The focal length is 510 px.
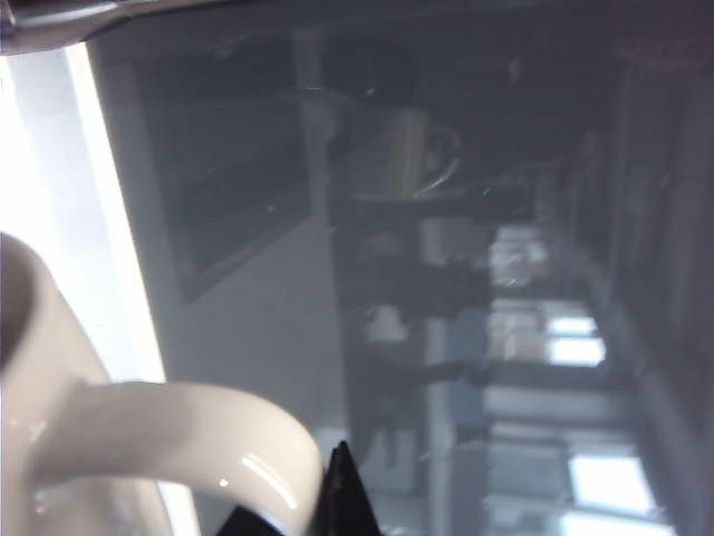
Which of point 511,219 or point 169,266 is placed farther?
point 169,266

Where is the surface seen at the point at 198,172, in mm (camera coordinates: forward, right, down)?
(350, -114, -65)

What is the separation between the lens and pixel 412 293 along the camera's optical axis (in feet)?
1.147

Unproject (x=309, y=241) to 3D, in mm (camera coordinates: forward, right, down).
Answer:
(351, -37, -17)

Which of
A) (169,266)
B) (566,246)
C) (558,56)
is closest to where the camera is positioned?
(558,56)

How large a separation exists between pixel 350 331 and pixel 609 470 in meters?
0.210

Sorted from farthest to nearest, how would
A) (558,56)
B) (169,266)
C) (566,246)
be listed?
(169,266)
(566,246)
(558,56)

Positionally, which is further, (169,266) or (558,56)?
(169,266)

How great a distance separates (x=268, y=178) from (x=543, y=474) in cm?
29.3

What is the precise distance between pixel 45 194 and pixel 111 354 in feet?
0.410

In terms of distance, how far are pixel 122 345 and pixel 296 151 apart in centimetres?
20.1

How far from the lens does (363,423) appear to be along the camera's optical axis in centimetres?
39.5

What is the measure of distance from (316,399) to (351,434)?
41 mm

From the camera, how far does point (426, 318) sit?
0.355 m

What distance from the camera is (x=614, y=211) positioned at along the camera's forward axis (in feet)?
0.970

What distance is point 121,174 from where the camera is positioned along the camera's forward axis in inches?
14.28

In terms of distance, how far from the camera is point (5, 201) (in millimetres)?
335

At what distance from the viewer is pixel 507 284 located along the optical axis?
33.2cm

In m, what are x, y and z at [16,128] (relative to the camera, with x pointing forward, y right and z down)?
(0.342, -0.234, -0.092)

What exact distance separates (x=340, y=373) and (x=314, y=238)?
0.352ft

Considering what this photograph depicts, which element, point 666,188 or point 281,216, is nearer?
point 666,188

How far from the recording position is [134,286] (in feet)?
1.260

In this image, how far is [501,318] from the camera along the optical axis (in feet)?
1.124
